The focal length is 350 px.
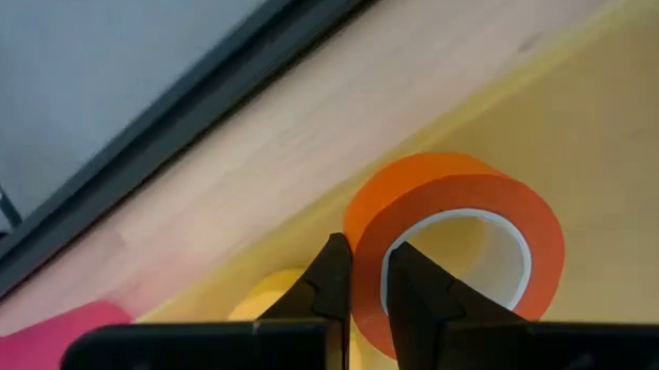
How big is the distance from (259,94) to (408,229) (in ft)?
0.292

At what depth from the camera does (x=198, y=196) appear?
0.163m

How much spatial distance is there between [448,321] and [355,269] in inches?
1.57

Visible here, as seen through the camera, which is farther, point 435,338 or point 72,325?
point 72,325

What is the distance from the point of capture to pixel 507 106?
0.408 ft

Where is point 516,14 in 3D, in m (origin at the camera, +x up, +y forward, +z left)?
(0.059, 0.118, -0.065)

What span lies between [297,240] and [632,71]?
13.8cm

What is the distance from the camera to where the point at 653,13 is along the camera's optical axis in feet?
0.357

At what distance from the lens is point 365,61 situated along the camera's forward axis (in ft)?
0.436

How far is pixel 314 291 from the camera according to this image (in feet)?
0.225

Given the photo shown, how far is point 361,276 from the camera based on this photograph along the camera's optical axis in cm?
9.6

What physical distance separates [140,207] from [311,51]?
11.4 cm

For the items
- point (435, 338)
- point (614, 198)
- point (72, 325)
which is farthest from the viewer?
point (72, 325)

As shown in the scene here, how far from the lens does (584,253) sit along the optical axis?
0.420ft

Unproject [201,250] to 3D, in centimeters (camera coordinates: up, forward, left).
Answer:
(-3.2, 16.8, 6.2)

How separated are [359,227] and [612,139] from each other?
9.7cm

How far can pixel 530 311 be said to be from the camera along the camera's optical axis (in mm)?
104

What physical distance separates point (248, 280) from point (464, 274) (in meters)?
0.098

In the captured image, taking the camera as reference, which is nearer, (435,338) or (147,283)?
(435,338)

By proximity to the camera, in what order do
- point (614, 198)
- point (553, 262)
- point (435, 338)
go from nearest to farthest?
point (435, 338) < point (553, 262) < point (614, 198)

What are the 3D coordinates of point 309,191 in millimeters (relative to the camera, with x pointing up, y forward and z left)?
(-3, 149, 9)

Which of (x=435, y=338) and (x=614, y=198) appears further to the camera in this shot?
(x=614, y=198)

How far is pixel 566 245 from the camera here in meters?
0.129
